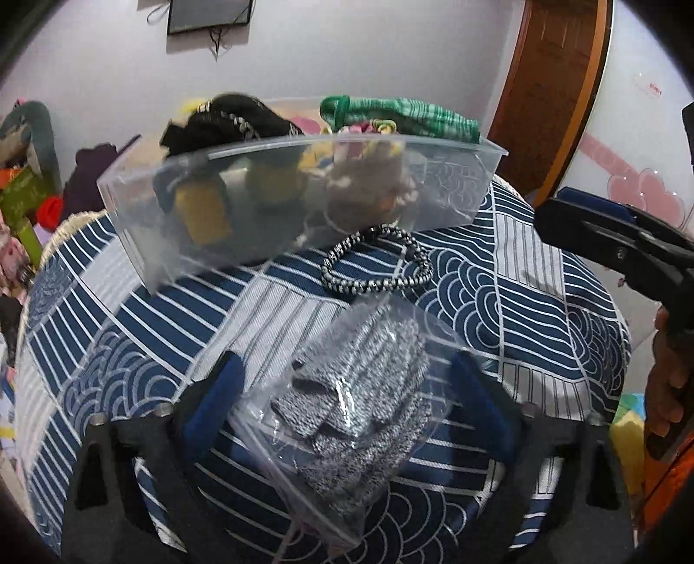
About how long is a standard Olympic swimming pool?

It is 50 metres long.

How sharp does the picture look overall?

The middle of the scene is fairly clear, while the nearest gripper jaws look blurry.

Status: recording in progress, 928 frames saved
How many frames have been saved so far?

928 frames have been saved so far.

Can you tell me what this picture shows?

A gripper's dark jaws reach toward a clear bag of grey knitted fabric on a blue and white patterned cloth, with a beaded-looking loop and a clear plastic bin of assorted items behind it.

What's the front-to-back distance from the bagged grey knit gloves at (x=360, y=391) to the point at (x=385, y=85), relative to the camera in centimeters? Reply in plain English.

Around 120.3 centimetres deeper.

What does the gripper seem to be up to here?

It seems to be about to pick up the bagged item, perhaps to sort it into the bin.

